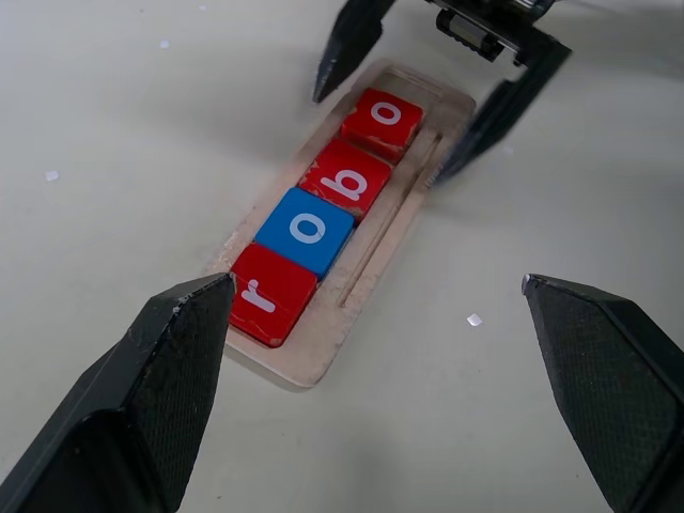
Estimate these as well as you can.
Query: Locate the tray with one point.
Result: (322, 358)
